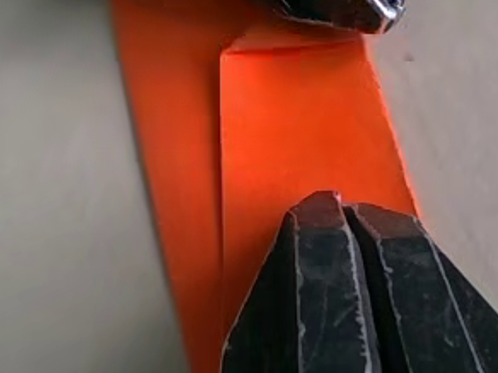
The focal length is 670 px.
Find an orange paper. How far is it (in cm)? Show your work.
Pixel: (256, 108)
Endpoints: (149, 184), (392, 127)
Size in pixels = √((392 - 149)² + (184 - 127)²) = 250 px
True size ≈ 4.3 cm
Distance from the camera = focal length × true size / size in pixels = 670 × 4.3 / 250 = 11.5 cm
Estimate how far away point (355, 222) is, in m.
0.09
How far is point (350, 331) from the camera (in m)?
0.07
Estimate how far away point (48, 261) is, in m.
0.11
